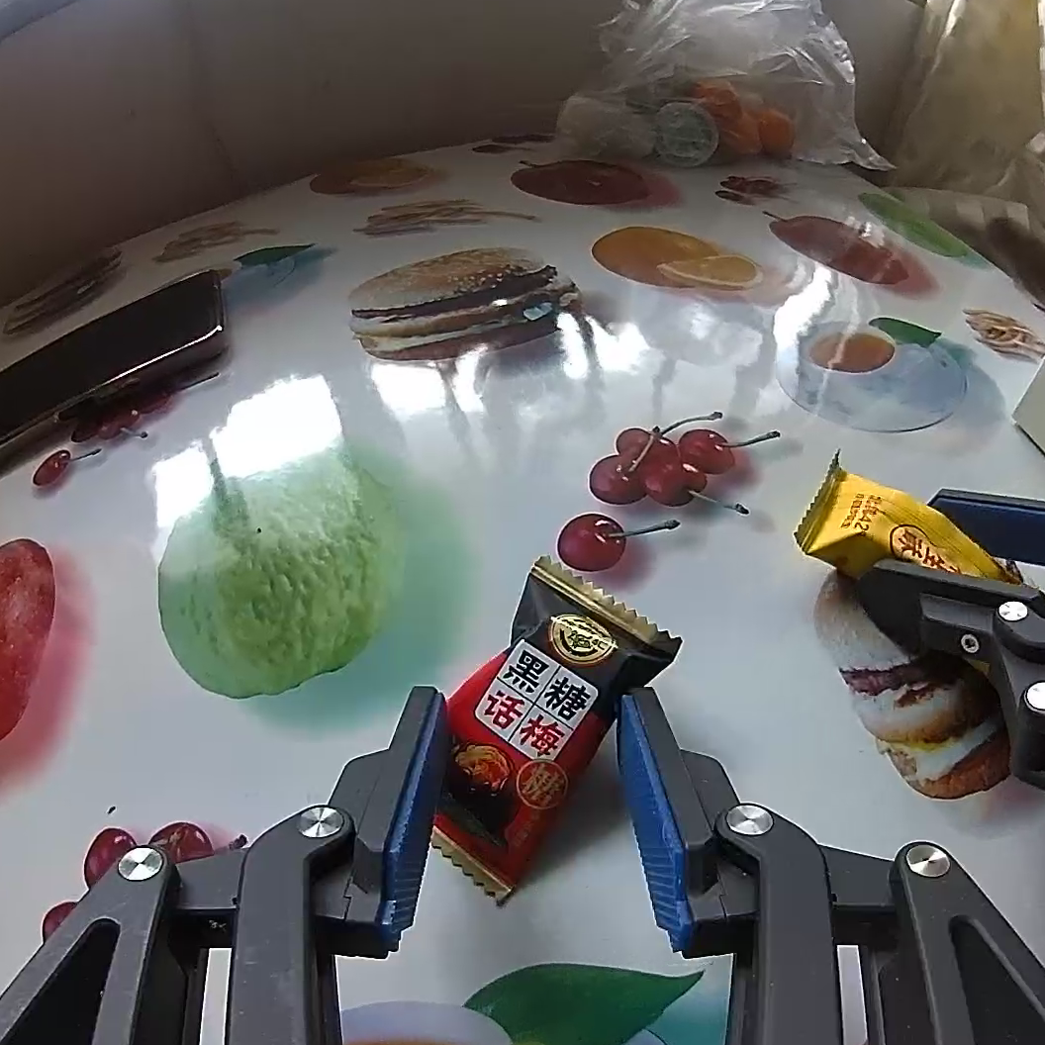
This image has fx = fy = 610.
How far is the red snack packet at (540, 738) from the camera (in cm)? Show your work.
Actual size ≈ 3.0 cm
Endpoints: (460, 687), (585, 767)
Size in the image = √((585 − 460)² + (767 − 687)²) = 148 px
Depth = focal length × actual size ÷ size in the image = 610 × 3.0 ÷ 148 = 12.4 cm
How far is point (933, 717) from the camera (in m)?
0.129
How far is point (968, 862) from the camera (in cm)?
10.5
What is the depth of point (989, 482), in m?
0.176
